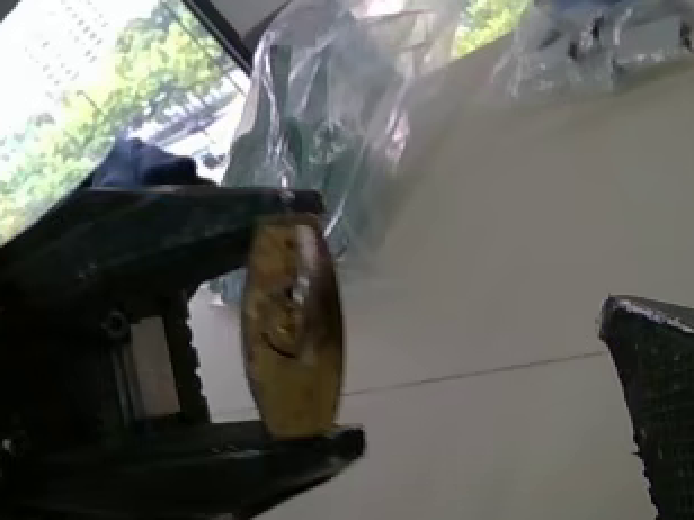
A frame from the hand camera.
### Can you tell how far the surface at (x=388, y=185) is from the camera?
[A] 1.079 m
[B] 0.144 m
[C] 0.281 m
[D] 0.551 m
[D] 0.551 m

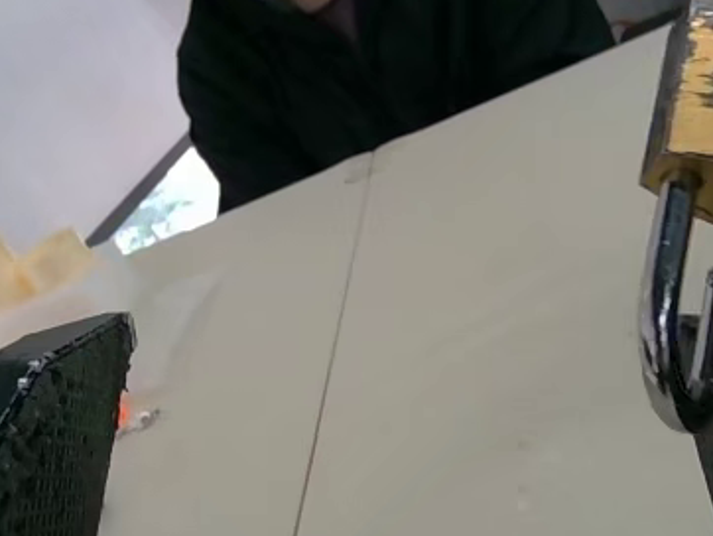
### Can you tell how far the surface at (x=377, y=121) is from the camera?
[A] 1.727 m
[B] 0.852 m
[B] 0.852 m

